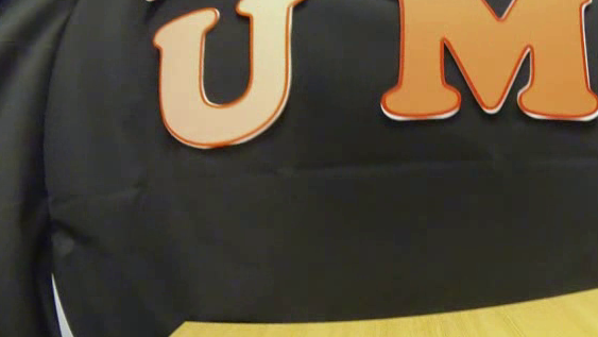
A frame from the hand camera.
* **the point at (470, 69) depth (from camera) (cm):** 45.5
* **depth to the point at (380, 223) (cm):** 51.7
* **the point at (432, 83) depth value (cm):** 47.2
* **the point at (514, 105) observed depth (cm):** 44.7
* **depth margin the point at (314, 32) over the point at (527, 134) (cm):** 8.4
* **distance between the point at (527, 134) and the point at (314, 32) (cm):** 39.5
